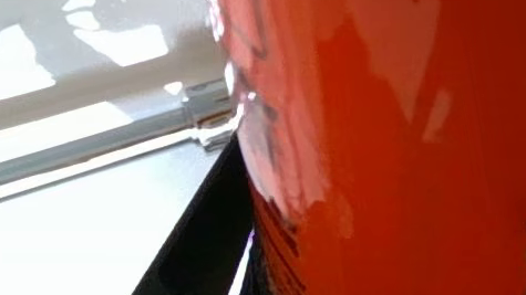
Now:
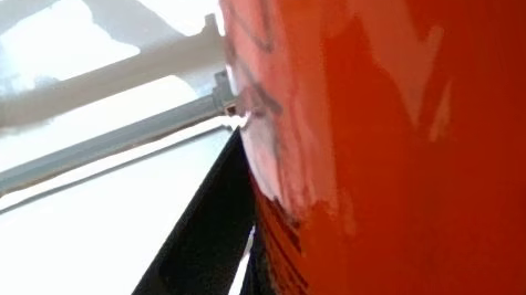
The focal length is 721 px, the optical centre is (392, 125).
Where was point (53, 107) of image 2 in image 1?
[20, 115]
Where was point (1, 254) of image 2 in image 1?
out of view
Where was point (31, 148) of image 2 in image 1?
out of view
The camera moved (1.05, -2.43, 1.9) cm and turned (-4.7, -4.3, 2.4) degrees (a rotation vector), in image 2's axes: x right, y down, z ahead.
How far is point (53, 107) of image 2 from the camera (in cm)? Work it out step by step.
Same point in image 1: (20, 115)
Lens distortion: small
Without the rotation = (20, 115) rotated by (4.7, 4.3, -2.4) degrees = (84, 71)
Shift in y = 71 - 107 = -36 px
Pixels from centre = 71 - 125 = -54 px
Depth = (focal length · move down - pixels from centre · move ahead) / shift = (721 · (-2.43) - (-54) · 1.9) / (-36) = (-1752.03 - (-102.6)) / (-36) = -1649.43 / (-36) = 45.8 cm
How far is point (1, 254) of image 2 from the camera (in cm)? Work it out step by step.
Same point in image 1: out of view, so can't triangulate
Depth ≈ 49.0 cm
